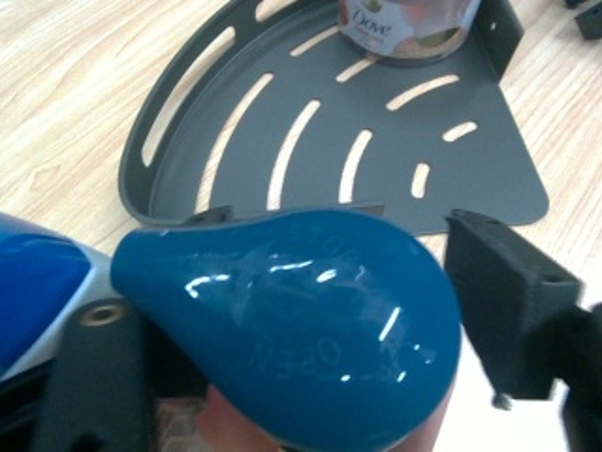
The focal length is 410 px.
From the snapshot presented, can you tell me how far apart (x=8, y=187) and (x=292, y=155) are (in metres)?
0.171

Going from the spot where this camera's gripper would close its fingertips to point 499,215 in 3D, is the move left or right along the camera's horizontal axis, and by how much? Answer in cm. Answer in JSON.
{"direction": "right", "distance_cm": 9.8}

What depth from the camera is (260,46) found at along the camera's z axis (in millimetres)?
288

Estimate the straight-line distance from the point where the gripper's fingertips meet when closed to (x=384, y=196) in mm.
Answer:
125

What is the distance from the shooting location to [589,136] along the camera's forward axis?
24.5 centimetres

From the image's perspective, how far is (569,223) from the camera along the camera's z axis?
0.219 m

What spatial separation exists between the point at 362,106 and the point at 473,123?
7.0 centimetres

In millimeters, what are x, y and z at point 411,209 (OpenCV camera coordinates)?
(61, -9, 225)

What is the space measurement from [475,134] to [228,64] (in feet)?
0.552

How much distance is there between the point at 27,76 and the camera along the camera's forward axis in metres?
0.286

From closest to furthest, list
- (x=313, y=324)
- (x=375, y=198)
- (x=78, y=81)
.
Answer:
(x=313, y=324) < (x=375, y=198) < (x=78, y=81)

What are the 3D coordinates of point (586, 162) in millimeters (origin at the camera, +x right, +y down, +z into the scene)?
(167, -37, 236)

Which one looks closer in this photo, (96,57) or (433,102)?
(433,102)

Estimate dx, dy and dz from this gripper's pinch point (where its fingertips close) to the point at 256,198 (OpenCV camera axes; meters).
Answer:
(-0.035, -0.023, 0.120)

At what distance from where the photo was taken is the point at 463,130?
0.818 feet

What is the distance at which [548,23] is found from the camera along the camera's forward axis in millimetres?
293

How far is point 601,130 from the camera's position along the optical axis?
0.247m

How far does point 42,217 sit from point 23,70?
5.11 inches

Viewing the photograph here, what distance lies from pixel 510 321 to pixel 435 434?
0.389ft

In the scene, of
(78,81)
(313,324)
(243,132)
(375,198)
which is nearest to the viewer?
(313,324)

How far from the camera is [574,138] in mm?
245

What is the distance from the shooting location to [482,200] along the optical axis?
0.226m

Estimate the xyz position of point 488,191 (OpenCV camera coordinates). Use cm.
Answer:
(10.5, -1.9, 22.8)

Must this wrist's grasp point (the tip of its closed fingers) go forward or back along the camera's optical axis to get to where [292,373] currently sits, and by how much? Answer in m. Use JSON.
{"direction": "back", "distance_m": 0.053}

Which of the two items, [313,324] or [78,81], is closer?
[313,324]

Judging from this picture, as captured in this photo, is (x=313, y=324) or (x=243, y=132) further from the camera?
(x=243, y=132)

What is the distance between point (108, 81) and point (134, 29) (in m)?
0.055
